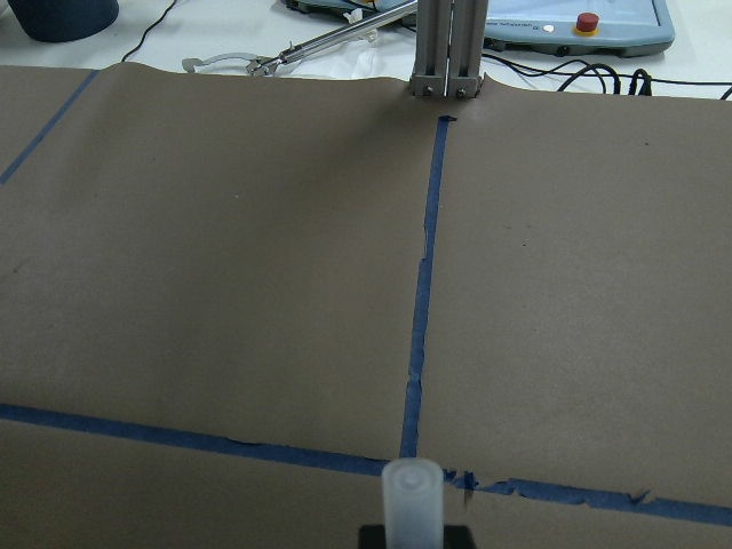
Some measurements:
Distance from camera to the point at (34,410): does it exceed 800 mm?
No.
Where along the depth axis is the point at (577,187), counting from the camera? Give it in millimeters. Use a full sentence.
From where the picture was taken, the point at (577,187) is about 452 mm away.
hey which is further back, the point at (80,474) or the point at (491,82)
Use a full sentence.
Of the two, the point at (80,474) and the point at (491,82), the farther is the point at (491,82).
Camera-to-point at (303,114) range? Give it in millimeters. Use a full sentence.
The picture puts the point at (303,114) at a depth of 534 mm.
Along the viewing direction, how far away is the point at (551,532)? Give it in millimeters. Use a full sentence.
In this image, the depth of the point at (551,532) is roughly 285 mm.
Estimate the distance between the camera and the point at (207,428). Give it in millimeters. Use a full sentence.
Along the camera's viewing axis, the point at (207,428) is 331 mm out.
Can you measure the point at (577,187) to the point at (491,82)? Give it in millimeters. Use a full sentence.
The segment joining the point at (577,187) and the point at (491,82) has a length of 165 mm.
